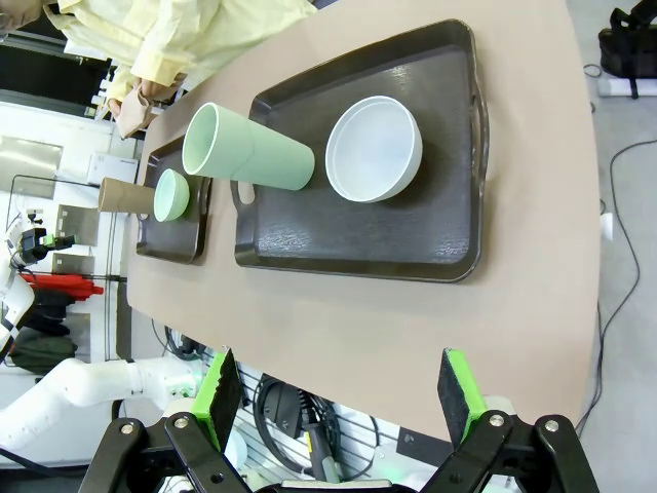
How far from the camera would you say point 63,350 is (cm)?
around 315.6cm

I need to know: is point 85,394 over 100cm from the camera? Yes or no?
no

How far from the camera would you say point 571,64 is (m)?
around 0.276m

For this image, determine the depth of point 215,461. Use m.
around 0.079m

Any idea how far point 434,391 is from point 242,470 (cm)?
around 62.2cm

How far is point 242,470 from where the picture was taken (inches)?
around 29.7in

